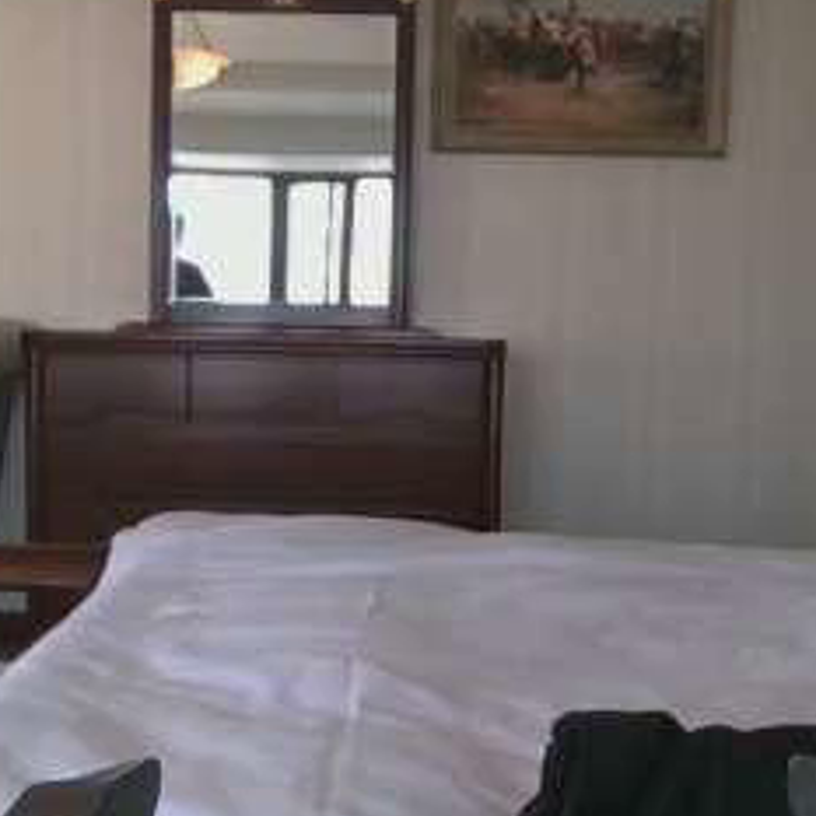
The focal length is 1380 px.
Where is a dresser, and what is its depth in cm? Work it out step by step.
Pixel: (152, 418)
Edge pixels: (26, 434), (499, 434)
Size in the image = 499 - 26 = 473 px
Physical size ≈ 111.8 cm
Distance = focal length × physical size / size in the image = 1380 × 111.8 / 473 = 326.2 cm
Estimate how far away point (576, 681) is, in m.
1.039
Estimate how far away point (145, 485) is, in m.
3.269
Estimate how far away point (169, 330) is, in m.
3.341
